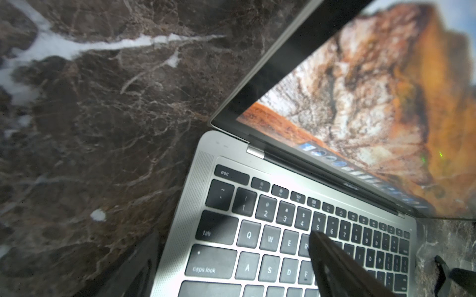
**Where is the keyboard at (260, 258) left-right relative to the gripper fingers, and how far in centimetres? Use a full sentence.**
The off-center distance of the keyboard from the gripper centerline is 1.9 centimeters right.

**How should the TCP move vertically in its camera image, up or down, to point straight at the keyboard? Use a full sentence.**
For the jaws to point directly at the keyboard, the camera frame direction is down.

